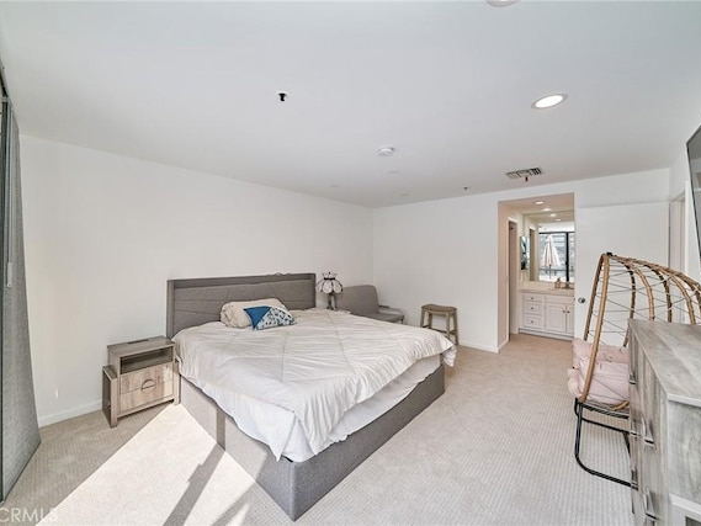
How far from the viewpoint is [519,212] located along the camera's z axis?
5.56m

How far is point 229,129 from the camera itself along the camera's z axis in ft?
7.37

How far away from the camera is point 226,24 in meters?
1.23

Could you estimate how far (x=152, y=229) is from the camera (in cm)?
300

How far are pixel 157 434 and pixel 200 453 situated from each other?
52cm

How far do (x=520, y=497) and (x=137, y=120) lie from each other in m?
3.49

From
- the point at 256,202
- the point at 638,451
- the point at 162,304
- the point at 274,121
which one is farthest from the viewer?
the point at 256,202

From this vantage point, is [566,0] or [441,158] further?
[441,158]

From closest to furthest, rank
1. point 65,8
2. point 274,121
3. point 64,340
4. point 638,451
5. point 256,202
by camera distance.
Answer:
point 65,8 → point 638,451 → point 274,121 → point 64,340 → point 256,202

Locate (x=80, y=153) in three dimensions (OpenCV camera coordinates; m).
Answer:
(-2.41, -0.98, 2.56)

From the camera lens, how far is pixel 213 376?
7.37 ft

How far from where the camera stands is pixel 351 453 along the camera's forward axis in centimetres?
201

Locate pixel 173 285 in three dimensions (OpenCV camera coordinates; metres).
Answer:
(-1.89, 0.23, 3.10)

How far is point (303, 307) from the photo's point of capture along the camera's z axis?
175 inches

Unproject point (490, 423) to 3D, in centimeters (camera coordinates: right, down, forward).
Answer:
(119, 138, 269)

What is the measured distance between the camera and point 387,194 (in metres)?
4.65

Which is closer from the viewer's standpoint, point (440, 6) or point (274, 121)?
point (440, 6)

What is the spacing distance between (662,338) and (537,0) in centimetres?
150

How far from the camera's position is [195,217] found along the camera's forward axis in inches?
131

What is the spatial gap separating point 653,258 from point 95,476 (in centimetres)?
537

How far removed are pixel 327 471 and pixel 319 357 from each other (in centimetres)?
73

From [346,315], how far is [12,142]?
326cm

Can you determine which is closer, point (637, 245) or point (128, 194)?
point (128, 194)
